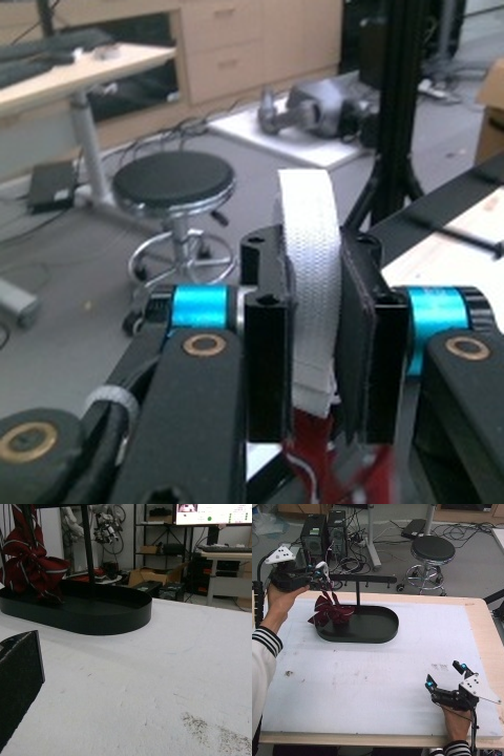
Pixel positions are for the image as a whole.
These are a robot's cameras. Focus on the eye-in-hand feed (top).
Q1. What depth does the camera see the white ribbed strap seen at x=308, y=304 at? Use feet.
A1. Roughly 0.3 ft from the viewpoint.

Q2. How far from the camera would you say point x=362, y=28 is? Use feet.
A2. Maybe 10.7 ft.

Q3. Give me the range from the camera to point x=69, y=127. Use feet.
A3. Point x=69, y=127 sits about 5.9 ft away.

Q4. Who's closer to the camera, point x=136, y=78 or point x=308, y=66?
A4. The closer one is point x=136, y=78.

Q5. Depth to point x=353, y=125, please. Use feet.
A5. 8.1 ft, roughly.

